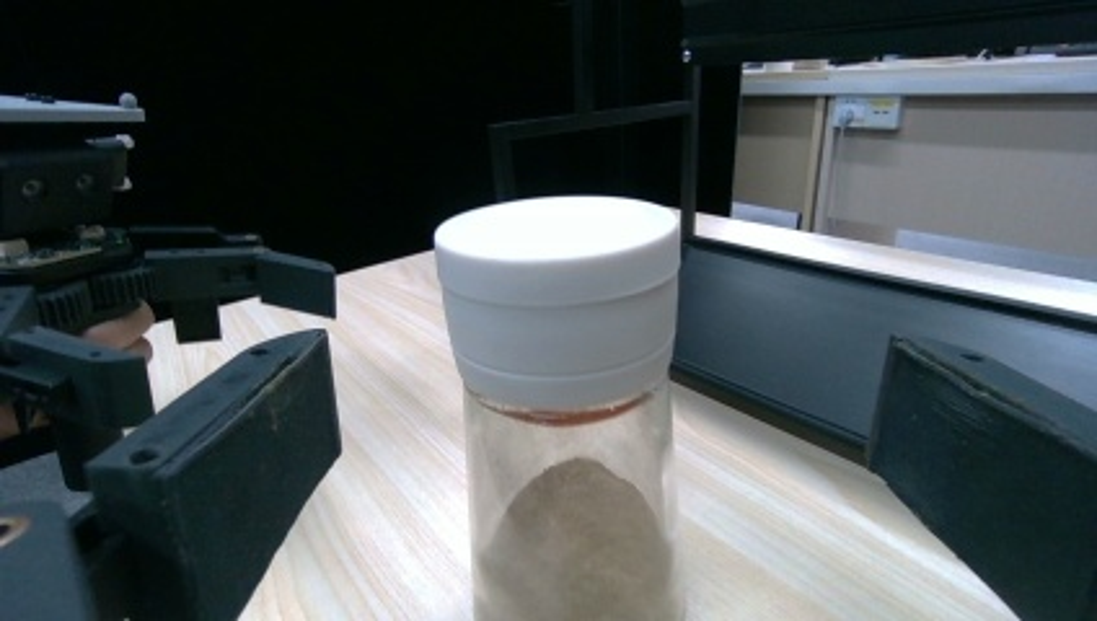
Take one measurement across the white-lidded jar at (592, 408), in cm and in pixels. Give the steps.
Physical size ≈ 5.1 cm
Edge pixels: (468, 409), (669, 408)
Size in the image = √((669 − 468)² + (409 − 408)²) = 201 px
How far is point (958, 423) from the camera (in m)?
0.074
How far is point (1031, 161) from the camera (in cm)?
126.3
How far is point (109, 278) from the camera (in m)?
0.215
